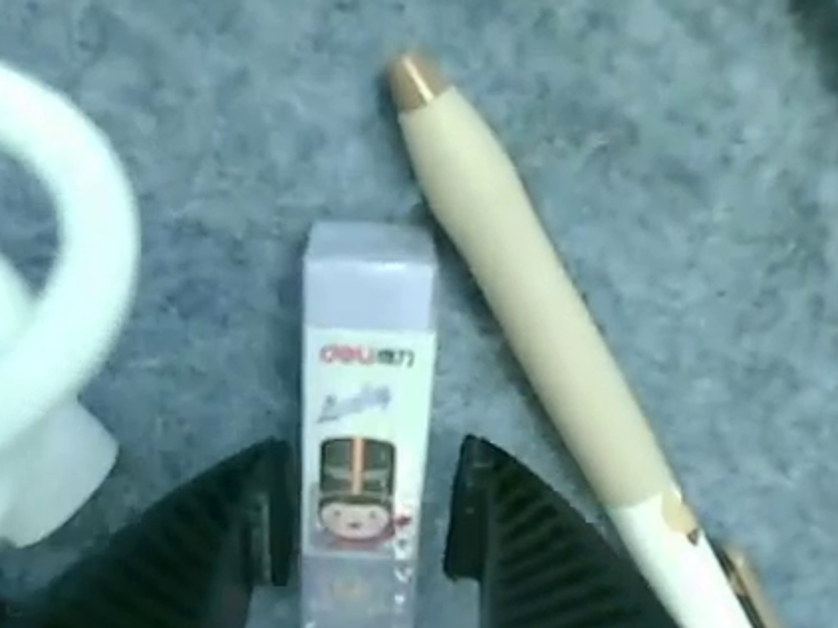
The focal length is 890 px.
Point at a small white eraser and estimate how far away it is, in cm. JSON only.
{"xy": [370, 400], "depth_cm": 10.9}
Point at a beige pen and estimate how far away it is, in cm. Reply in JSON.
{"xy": [531, 303], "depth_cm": 11.2}
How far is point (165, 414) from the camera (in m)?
0.13
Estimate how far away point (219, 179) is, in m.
0.12
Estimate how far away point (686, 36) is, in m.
0.11
